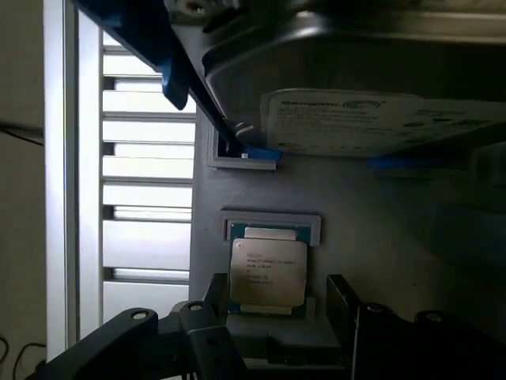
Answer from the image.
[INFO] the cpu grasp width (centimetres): 4
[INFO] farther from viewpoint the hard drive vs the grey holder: grey holder
